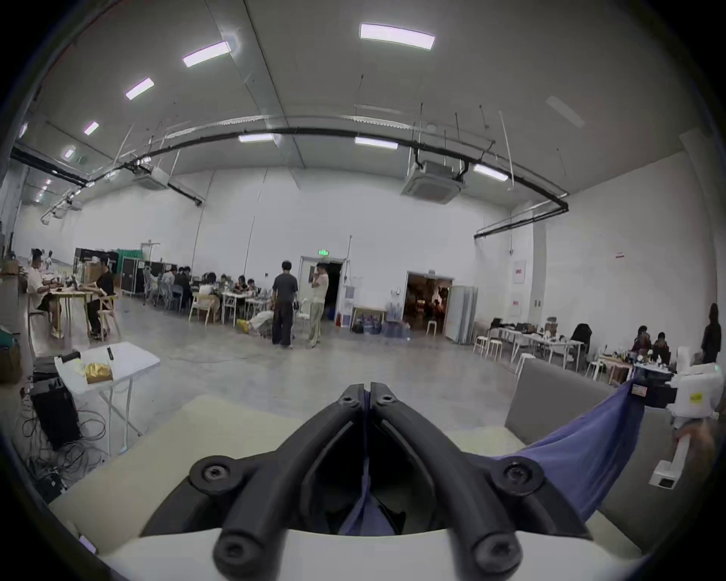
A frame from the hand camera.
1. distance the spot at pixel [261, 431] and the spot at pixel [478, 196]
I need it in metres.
8.753
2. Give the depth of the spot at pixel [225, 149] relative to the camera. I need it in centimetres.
525.4
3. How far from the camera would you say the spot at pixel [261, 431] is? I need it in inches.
34.3
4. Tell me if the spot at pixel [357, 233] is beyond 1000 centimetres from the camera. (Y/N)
N.
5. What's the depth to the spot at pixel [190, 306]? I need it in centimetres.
432.5
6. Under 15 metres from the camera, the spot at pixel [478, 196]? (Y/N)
Y.
